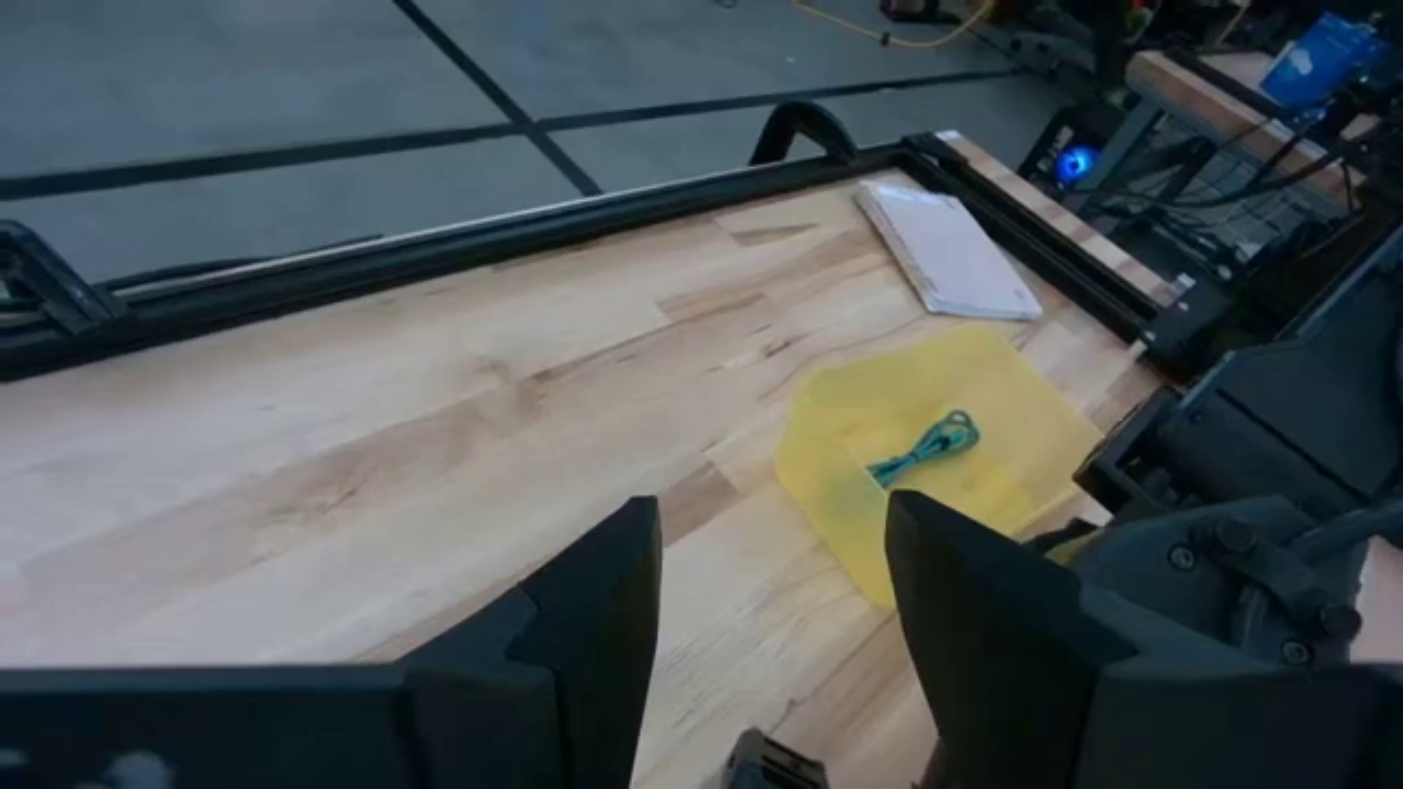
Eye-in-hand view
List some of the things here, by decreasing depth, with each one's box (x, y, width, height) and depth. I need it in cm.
1. blue container: [1261, 13, 124, 97]; 177.6 cm
2. white notepad: [855, 182, 186, 138]; 66.4 cm
3. teal cord bundle: [868, 410, 112, 79]; 48.4 cm
4. yellow plastic tray: [776, 324, 324, 283]; 47.3 cm

